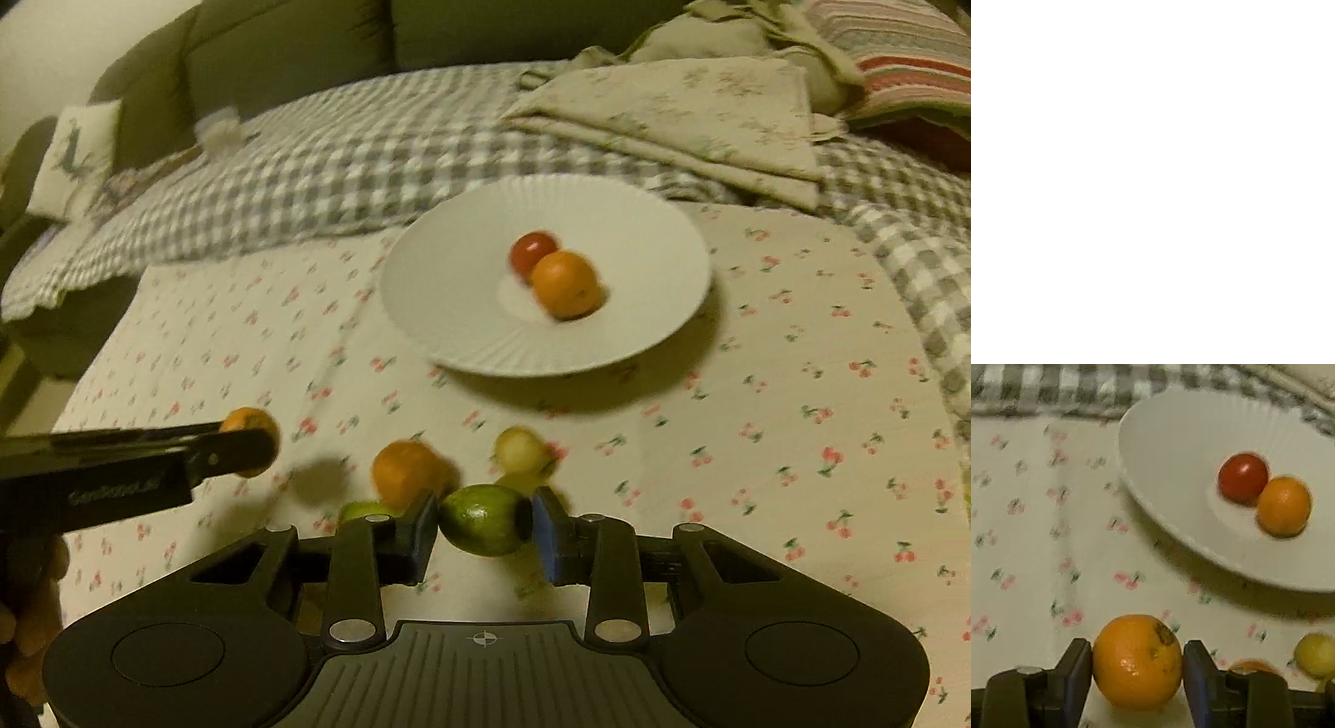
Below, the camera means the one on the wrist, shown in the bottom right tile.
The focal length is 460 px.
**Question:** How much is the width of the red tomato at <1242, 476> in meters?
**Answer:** 0.03

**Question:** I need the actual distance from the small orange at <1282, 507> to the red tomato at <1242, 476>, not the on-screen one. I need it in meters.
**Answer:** 0.04

